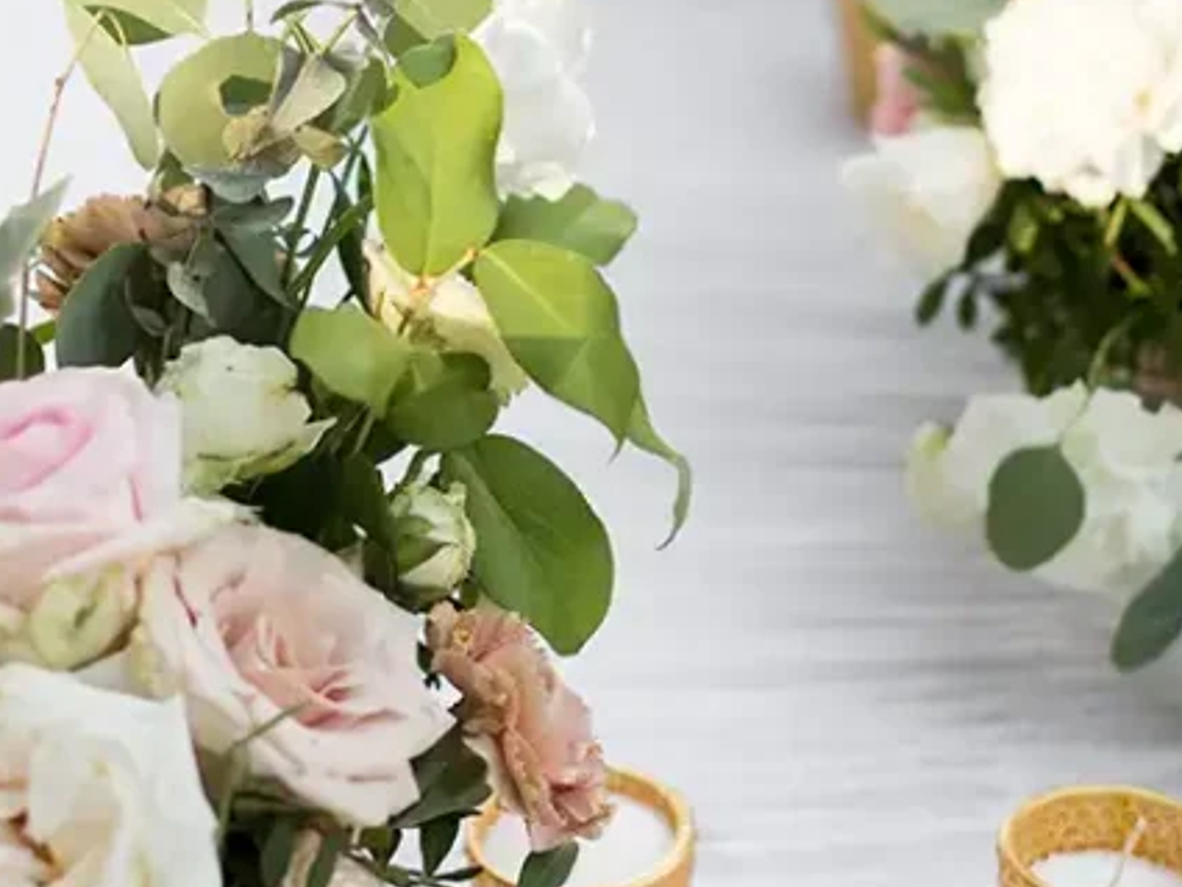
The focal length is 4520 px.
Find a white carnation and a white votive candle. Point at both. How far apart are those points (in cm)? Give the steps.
White carnation: pixel (1102, 76), depth ~ 147.2 cm
White votive candle: pixel (596, 855), depth ~ 136.7 cm
Offset across the image ~ 29.4 cm
Depth offset = 147.2 - 136.7 = 10.5 cm
Straight-line distance = sqrt(offset across the image**2 + depth offset**2) = sqrt(29.4**2 + 10.5**2) = 31.2 cm
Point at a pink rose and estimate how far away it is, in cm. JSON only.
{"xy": [20, 515], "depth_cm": 110.0}
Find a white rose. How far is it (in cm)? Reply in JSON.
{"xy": [59, 871], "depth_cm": 107.9}
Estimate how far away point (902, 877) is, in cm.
144.1
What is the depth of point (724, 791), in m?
1.478
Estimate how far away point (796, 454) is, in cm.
169.5
